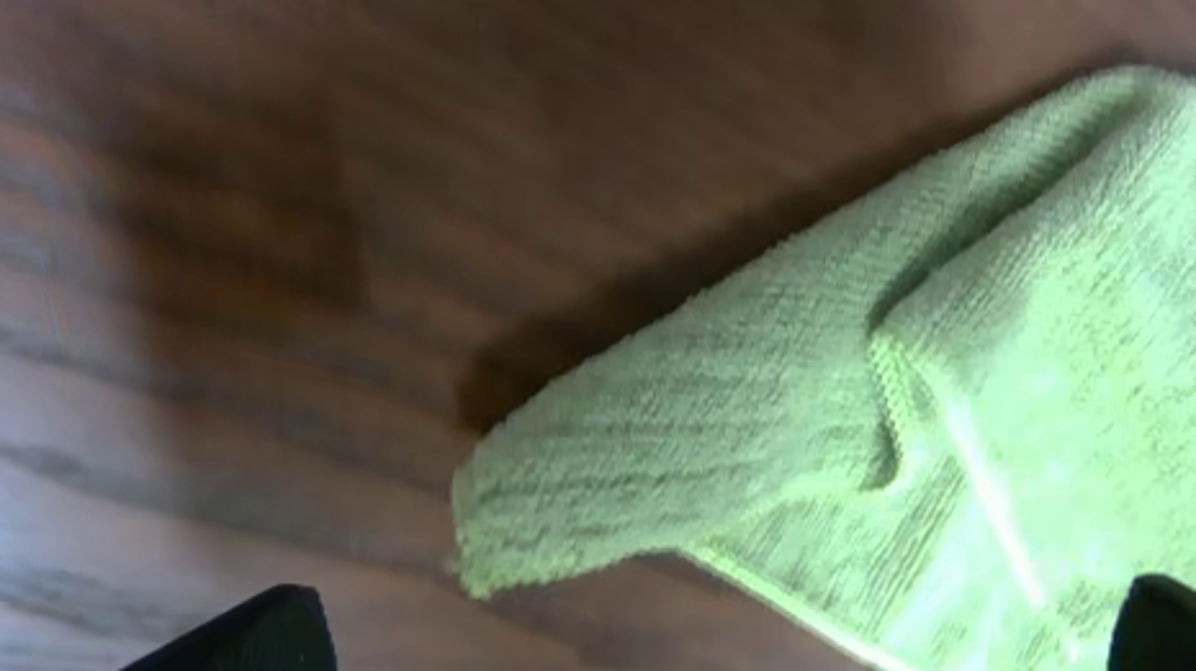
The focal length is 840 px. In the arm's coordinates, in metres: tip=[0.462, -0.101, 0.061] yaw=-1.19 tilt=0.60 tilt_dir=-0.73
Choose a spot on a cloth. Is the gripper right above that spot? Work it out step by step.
Cloth: at (1037, 376)
Spot straight below the gripper: (560, 495)
Error right in the picture: about 0.107 m
Error up in the picture: about 0.006 m
Picture right, in the arm's axes = (cos(yaw), sin(yaw)) = (cos(-1.19), sin(-1.19)) = (0.372, -0.928)
Picture up, in the arm's axes = (-sin(yaw), cos(yaw)) = (0.928, 0.372)
Move = error right * picture right + error up * picture up = 0.107 * (0.372, -0.928) + 0.006 * (0.928, 0.372) = (0.045, -0.097) m
New position = tip + move = (0.462, -0.101) + (0.045, -0.097) = (0.507, -0.198) m
Distance to move = sqrt(0.045^2 + (-0.097)^2) = 0.107 m
Lined up (within 0.02 m)? 0.107 >= 0.02, so no
